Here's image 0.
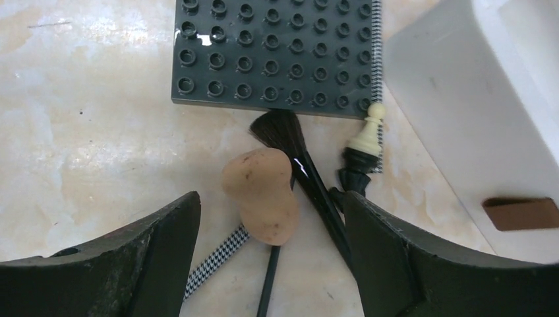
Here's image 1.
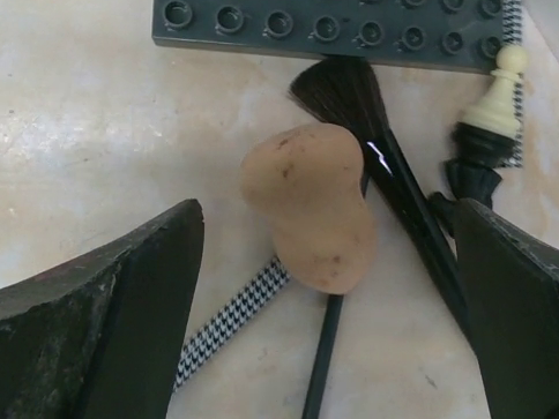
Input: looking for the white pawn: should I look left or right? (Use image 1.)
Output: Right.
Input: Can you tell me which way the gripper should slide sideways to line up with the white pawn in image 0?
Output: Right.
